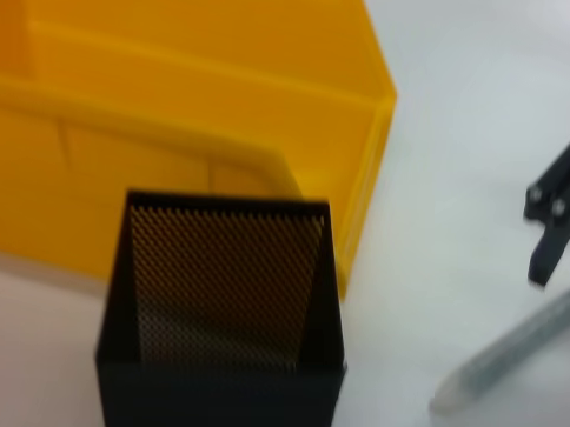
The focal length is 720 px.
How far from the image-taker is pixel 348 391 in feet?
1.076

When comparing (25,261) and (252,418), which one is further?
(25,261)

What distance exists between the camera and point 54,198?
1.034 feet

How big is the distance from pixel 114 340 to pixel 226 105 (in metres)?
0.210

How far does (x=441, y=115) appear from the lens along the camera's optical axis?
1.595 ft

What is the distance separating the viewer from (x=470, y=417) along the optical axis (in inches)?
12.77

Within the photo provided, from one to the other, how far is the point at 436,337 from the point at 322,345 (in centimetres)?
12.8

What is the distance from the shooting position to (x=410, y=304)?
368 millimetres

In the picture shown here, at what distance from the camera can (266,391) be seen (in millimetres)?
208

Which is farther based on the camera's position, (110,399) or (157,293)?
(157,293)

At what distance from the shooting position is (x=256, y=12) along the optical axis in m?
0.367

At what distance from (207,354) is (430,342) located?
11.4 cm

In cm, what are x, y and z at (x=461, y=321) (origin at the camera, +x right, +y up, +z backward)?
(8.9, -5.5, -36.3)

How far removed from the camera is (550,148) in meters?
0.470

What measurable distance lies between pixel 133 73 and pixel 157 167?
0.141 metres

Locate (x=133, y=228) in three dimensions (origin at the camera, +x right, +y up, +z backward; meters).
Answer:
(-0.054, -0.006, -0.258)

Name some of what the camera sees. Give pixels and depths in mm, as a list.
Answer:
- glue stick (525, 340): 343 mm
- pen holder (223, 371): 201 mm

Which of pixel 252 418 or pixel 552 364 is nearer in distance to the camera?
pixel 252 418
